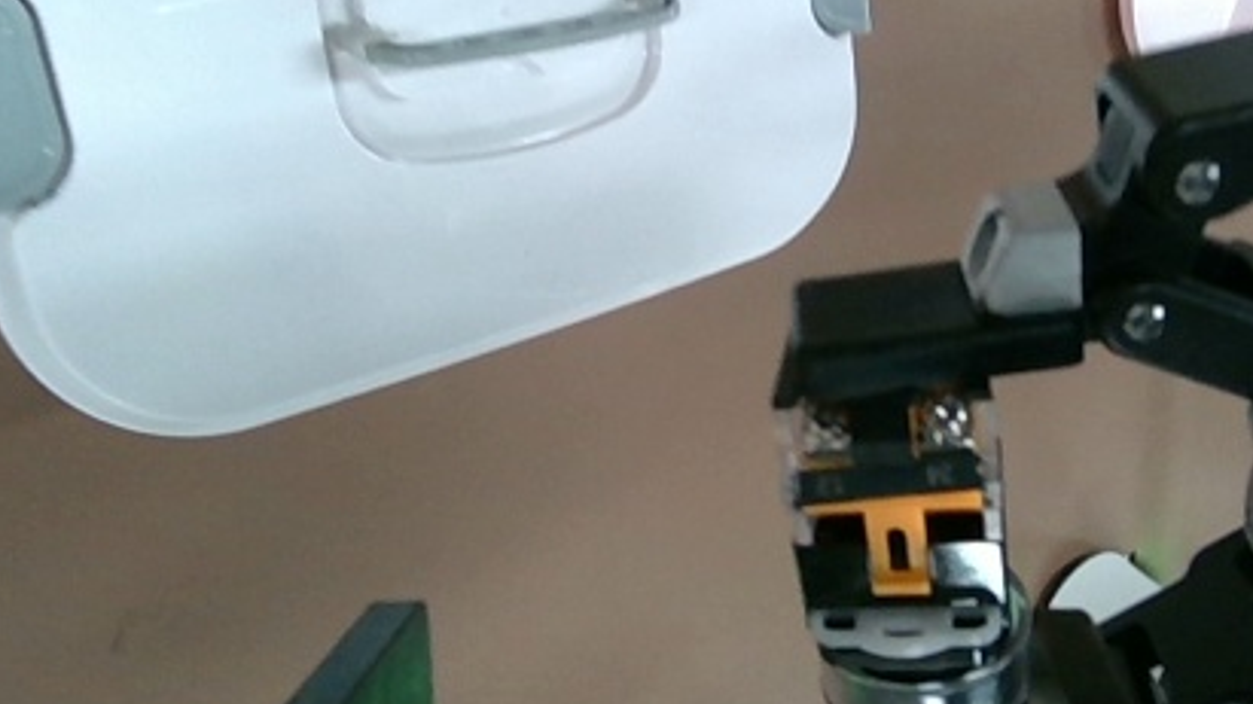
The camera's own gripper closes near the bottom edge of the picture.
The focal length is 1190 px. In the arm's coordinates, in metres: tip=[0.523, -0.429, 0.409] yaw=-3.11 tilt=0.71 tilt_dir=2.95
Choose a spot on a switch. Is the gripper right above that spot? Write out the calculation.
Switch: at (891, 547)
Where the gripper would land: (216, 300)
Gap right in the picture ≈ 0.017 m
Gap up in the picture ≈ 0.021 m (measured in the arm's xy plane; from this camera angle, the point appears below the landing spot)
Picture right, in the arm's axes = (cos(yaw), sin(yaw)) = (cos(-3.11), sin(-3.11)) = (-1.000, -0.032)
Picture up, in the arm's axes = (-sin(yaw), cos(yaw)) = (0.032, -1.000)
Move = gap right * picture right + gap up * picture up = 0.017 * (-1.000, -0.032) + 0.021 * (0.032, -1.000) = (-0.016, -0.022) m
Target = tip + move = (0.523, -0.429) + (-0.016, -0.022) = (0.507, -0.451) m
Distance to move = sqrt((-0.016)^2 + (-0.022)^2) = 0.027 m
Lined up (within 0.02 m)? 0.027 >= 0.02, so no
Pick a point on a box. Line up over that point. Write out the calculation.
Box: at (367, 1)
Where the gripper would land: (216, 300)
Gap right in the picture ≈ 0.055 m
Gap up in the picture ≈ 0.087 m
Picture right, in the arm's axes = (cos(yaw), sin(yaw)) = (cos(-3.11), sin(-3.11)) = (-1.000, -0.032)
Picture up, in the arm's axes = (-sin(yaw), cos(yaw)) = (0.032, -1.000)
Move = gap right * picture right + gap up * picture up = 0.055 * (-1.000, -0.032) + 0.087 * (0.032, -1.000) = (-0.052, -0.089) m
Target = tip + move = (0.523, -0.429) + (-0.052, -0.089) = (0.471, -0.518) m
Distance to move = sqrt((-0.052)^2 + (-0.089)^2) = 0.103 m
Lined up to begin with (within 0.02 m)? 0.103 >= 0.02, so no
